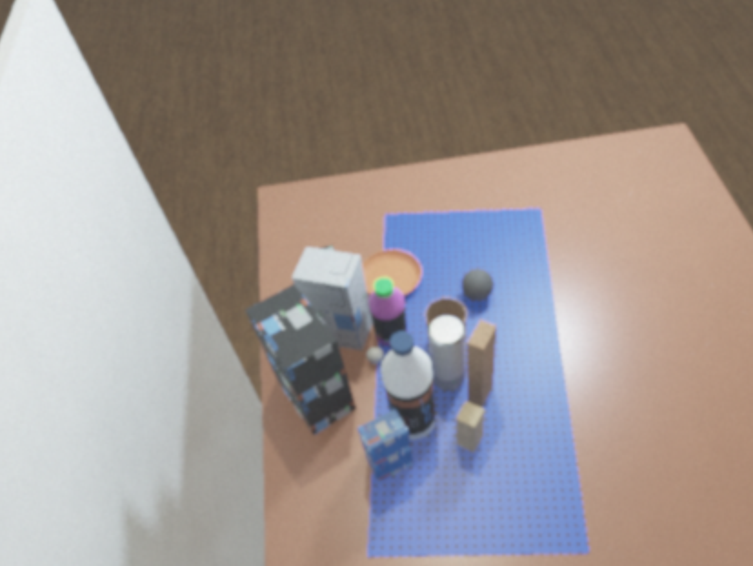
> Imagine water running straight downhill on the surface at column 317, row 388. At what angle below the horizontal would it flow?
~90°
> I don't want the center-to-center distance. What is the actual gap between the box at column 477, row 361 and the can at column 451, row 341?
~0.019 metres
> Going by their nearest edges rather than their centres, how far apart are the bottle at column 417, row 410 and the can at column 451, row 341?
~0.029 metres
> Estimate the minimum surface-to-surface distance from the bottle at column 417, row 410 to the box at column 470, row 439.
~0.043 metres
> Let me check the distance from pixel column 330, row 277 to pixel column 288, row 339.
~0.129 metres
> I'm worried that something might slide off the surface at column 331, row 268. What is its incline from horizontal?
~0°
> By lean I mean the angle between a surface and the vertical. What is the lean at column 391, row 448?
~1°
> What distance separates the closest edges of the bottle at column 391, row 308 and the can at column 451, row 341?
~0.076 metres
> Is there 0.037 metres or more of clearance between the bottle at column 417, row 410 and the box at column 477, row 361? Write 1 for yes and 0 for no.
1
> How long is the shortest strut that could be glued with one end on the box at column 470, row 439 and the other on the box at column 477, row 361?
~0.039 metres
